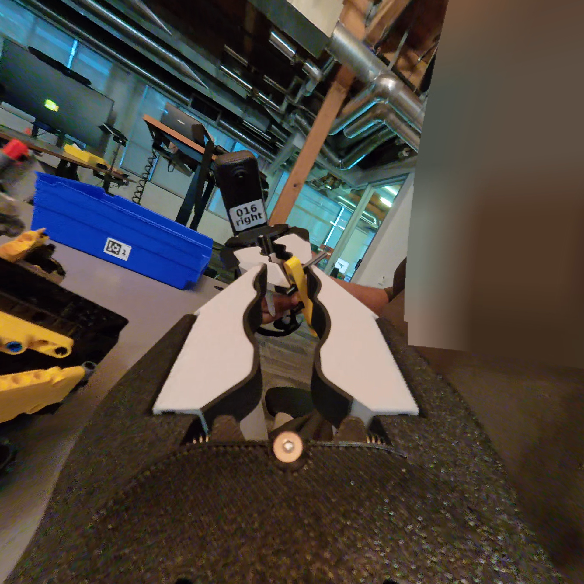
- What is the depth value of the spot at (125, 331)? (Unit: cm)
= 29.7
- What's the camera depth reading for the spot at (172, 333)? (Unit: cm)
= 8.7
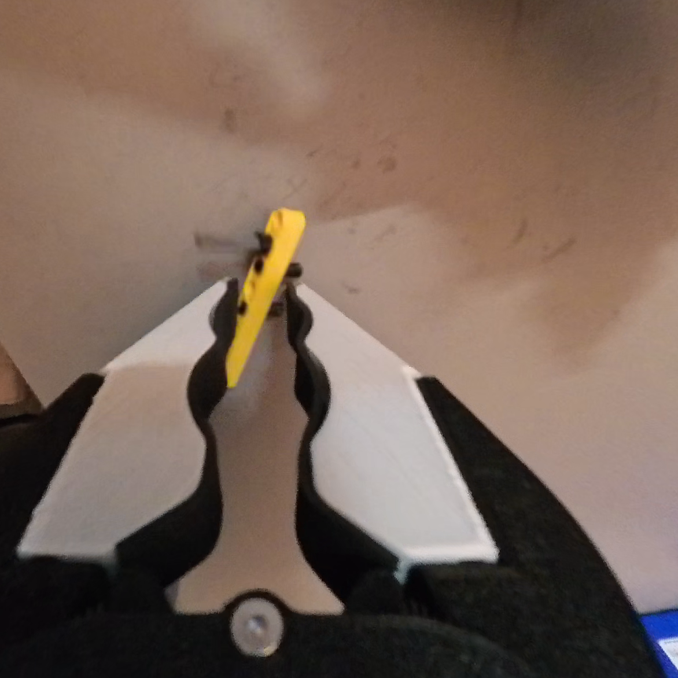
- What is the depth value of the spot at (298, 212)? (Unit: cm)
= 13.8
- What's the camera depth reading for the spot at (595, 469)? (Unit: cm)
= 23.8
